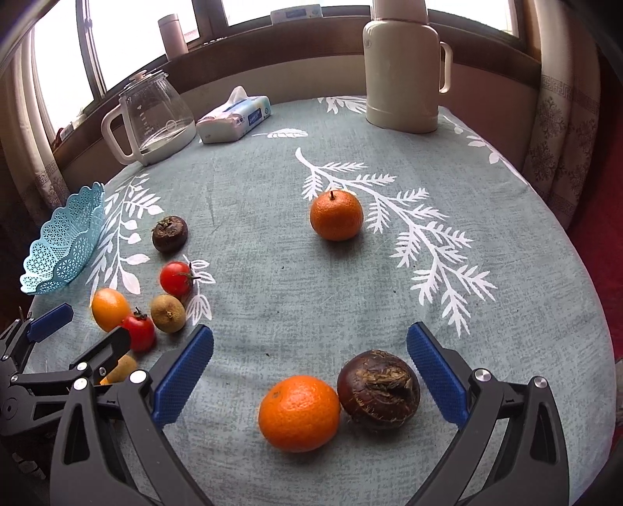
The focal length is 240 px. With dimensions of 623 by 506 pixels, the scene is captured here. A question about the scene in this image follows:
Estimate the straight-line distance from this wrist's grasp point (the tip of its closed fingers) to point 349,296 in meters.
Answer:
0.035

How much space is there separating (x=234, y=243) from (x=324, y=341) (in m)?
0.117

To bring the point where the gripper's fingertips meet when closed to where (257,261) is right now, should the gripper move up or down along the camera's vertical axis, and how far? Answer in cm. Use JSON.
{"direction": "up", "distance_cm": 3.3}

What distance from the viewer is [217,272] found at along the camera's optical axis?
18.0 centimetres

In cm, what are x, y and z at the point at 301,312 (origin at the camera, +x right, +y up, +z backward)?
(-0.5, -3.5, -15.0)

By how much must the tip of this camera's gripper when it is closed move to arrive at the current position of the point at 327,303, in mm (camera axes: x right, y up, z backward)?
(10, 7, -22)

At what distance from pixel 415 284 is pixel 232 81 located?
645mm

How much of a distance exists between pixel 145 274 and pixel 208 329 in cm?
14.4

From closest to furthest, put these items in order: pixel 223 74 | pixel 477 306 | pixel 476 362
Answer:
pixel 476 362 → pixel 477 306 → pixel 223 74

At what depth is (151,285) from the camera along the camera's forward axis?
0.184m

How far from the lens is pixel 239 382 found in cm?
12.3

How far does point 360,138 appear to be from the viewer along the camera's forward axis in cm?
28.8

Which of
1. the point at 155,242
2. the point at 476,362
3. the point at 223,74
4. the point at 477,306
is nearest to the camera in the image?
the point at 476,362

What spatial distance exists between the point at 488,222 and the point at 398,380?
17.0 cm

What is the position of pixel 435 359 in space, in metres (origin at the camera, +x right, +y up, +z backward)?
(0.050, -0.040, -0.079)

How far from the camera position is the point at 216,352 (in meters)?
0.138

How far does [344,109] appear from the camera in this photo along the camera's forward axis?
39.3 cm

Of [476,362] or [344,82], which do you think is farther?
[344,82]

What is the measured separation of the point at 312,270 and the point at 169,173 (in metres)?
0.308

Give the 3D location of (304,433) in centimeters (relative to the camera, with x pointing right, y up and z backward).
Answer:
(-0.2, -7.0, -7.6)

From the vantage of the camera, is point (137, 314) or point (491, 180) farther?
point (491, 180)

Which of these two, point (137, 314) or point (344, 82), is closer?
point (137, 314)

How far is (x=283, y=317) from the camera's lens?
0.150 m

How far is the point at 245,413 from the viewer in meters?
0.109

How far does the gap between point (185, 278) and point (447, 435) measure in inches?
7.88

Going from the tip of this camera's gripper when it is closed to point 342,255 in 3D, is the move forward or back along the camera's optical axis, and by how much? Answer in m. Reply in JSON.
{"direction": "forward", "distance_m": 0.045}

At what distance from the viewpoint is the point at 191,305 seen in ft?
0.541
